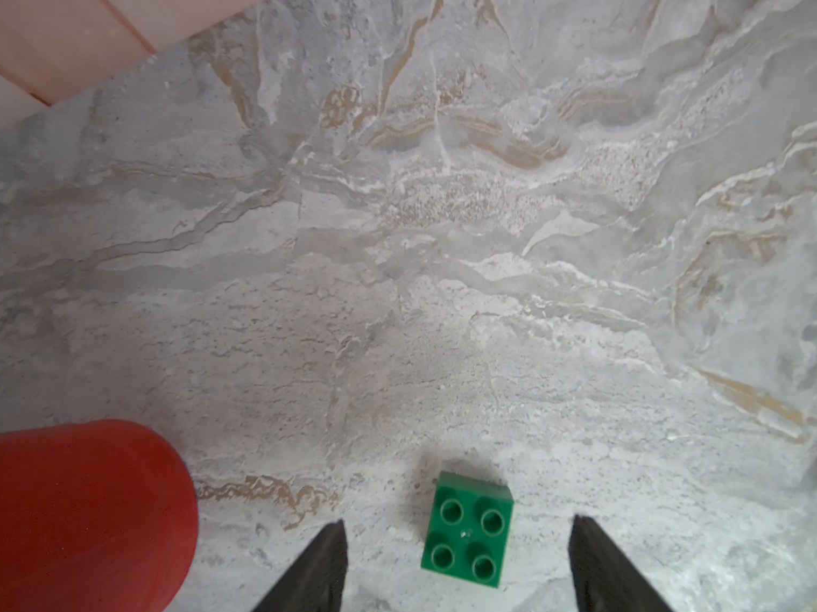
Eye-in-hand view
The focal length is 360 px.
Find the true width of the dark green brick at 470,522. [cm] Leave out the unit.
3.0
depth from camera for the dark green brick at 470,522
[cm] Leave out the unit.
14.2
